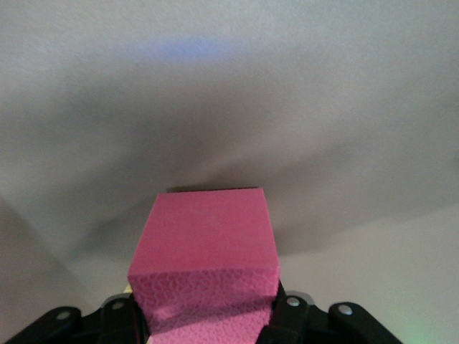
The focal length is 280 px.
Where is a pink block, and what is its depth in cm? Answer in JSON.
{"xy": [203, 276], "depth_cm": 10.8}
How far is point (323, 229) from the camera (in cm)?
17.9
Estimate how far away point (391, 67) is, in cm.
13.2
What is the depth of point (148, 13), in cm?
12.0
